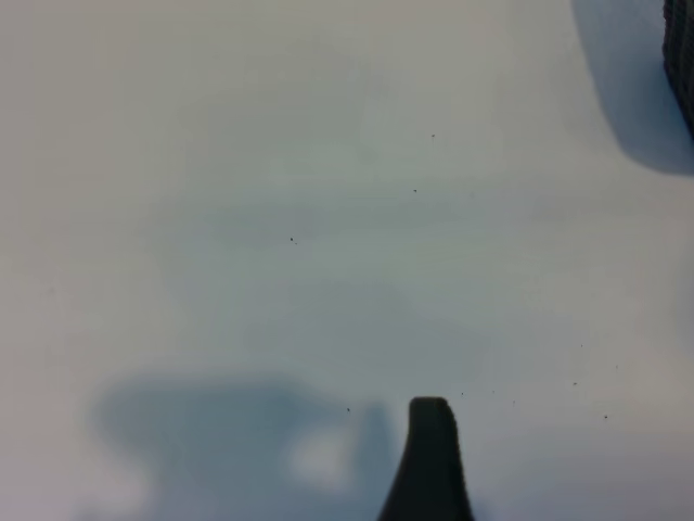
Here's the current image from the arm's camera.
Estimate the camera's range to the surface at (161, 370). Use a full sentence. The surface at (161, 370) appears at a camera distance of 12.3 in.
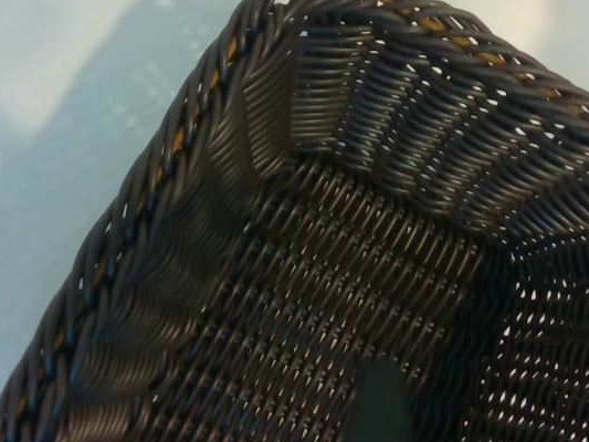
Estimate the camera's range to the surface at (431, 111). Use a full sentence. The surface at (431, 111) appears at a camera distance of 9.8 in.
